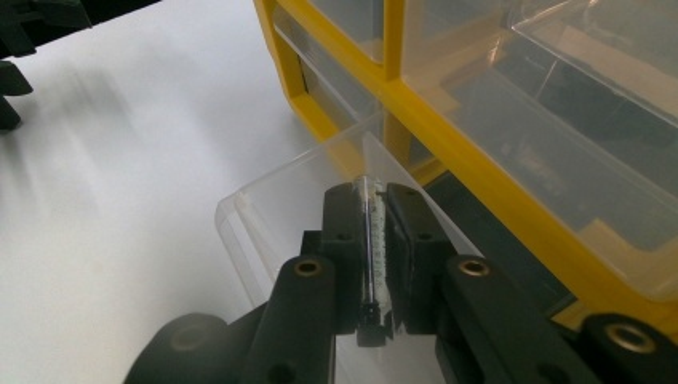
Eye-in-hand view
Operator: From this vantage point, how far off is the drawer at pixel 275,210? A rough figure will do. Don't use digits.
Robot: one hundred sixty-three millimetres
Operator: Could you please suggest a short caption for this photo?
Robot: Gripper at a yellow-framed drawer unit
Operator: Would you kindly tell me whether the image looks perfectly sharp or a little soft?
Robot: A little soft
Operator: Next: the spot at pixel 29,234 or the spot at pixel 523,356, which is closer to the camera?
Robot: the spot at pixel 523,356
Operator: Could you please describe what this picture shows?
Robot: A black two-fingered gripper is over a clear plastic drawer pulled out from a yellow-framed storage unit on a pale surface.
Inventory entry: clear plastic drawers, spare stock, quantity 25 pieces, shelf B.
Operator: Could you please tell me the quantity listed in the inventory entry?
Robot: 25 pieces
